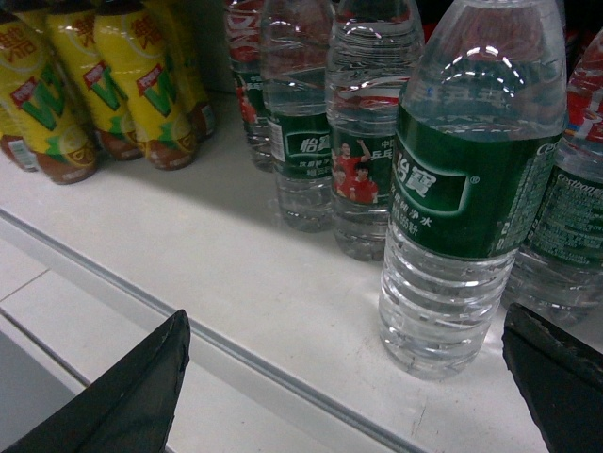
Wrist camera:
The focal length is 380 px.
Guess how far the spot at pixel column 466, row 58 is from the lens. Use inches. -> 5.0 in.
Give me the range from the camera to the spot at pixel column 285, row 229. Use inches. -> 14.1 in.
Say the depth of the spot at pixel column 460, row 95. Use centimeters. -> 12.8 cm.
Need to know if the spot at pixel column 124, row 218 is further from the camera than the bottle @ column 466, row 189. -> Yep.
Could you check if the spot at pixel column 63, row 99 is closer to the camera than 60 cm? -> Yep.
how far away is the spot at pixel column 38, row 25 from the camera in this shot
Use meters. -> 0.383 m.
